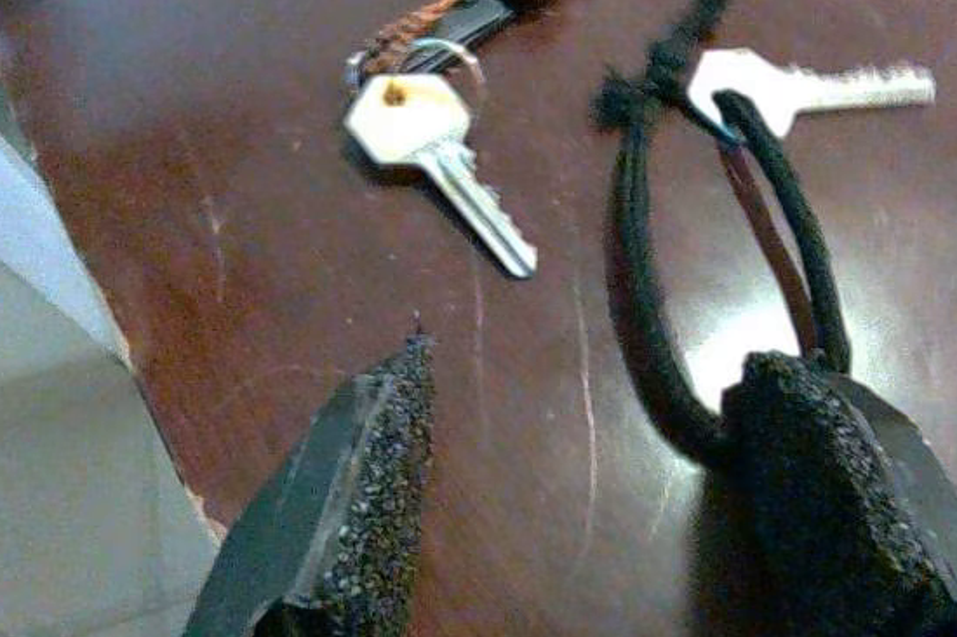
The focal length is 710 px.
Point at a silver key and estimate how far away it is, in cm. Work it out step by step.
Location: (782, 93)
Edge pixels: (688, 88), (927, 103)
Size in pixels = sqrt((927 - 688)^2 + (103 - 88)^2) = 239 px
Physical size: about 5.3 cm
Distance = focal length * physical size / size in pixels = 710 * 5.3 / 239 = 15.7 cm
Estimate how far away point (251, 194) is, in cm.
13.2
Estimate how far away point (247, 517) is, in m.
0.073
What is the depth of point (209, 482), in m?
0.103
